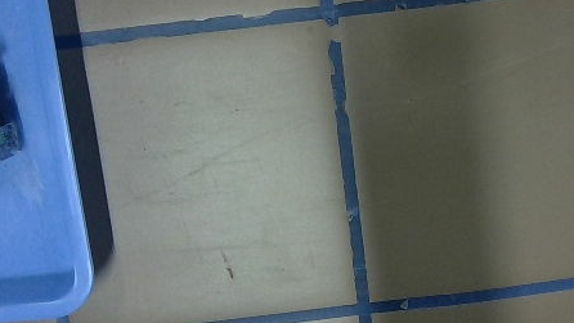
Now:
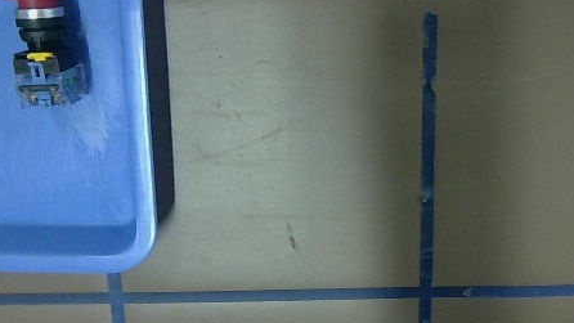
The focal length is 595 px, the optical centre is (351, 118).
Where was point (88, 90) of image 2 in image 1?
[21, 147]
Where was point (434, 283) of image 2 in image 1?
[371, 299]
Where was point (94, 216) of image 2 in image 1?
[38, 265]
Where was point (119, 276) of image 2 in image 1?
[68, 321]
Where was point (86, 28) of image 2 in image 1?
[14, 89]
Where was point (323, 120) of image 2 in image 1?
[245, 152]
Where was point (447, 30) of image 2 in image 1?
[351, 55]
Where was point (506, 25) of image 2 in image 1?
[406, 45]
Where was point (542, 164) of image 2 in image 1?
[460, 173]
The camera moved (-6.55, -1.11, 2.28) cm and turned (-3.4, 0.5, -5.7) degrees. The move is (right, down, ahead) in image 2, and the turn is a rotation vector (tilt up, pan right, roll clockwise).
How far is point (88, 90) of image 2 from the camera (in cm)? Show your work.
In image 1: (21, 147)
Lens distortion: small
Without the rotation = (21, 147) rotated by (3.4, -0.5, 5.7) degrees = (15, 78)
Shift in x = 15 - 88 = -73 px
Pixels from centre = 15 - 351 = -336 px
Depth = (focal length · move right - pixels from centre · move ahead) / shift = (595 · (-6.55) - (-336) · 2.28) / (-73) = (-3897.25 - (-766.08)) / (-73) = -3131.17 / (-73) = 42.9 cm
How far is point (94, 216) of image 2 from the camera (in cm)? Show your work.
In image 1: (38, 265)
Lens distortion: small
Without the rotation = (38, 265) rotated by (3.4, -0.5, 5.7) degrees = (24, 197)
Shift in x = 24 - 94 = -70 px
Pixels from centre = 24 - 351 = -327 px
Depth = (focal length · move right - pixels from centre · move ahead) / shift = (595 · (-6.55) - (-327) · 2.28) / (-70) = (-3897.25 - (-745.56)) / (-70) = -3151.69 / (-70) = 45.0 cm
